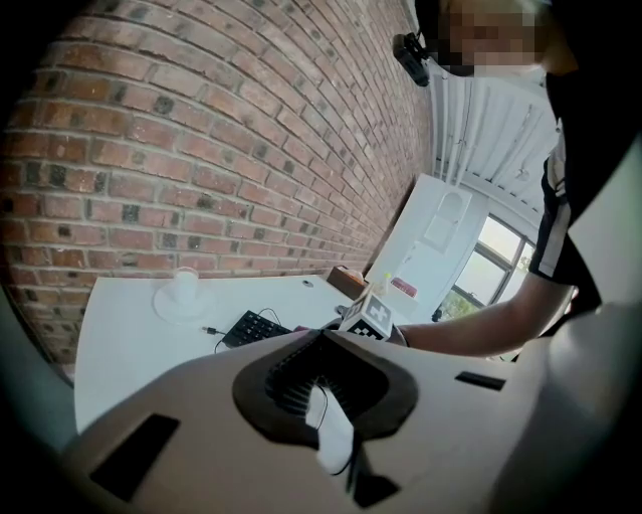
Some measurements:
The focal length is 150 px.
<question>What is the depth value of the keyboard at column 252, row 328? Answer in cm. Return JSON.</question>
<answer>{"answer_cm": 31.6}</answer>
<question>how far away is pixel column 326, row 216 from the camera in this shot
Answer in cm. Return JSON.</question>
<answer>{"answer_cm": 69.8}</answer>
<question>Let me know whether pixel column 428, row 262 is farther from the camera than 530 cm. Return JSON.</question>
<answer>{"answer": false}</answer>
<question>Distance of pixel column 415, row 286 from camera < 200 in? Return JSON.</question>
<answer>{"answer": true}</answer>
